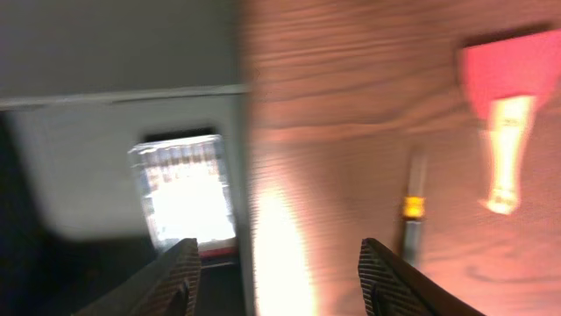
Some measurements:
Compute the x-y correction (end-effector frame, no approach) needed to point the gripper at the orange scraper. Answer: right 21.6 centimeters, up 3.9 centimeters
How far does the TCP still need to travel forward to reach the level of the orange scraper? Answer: 20.3 centimeters
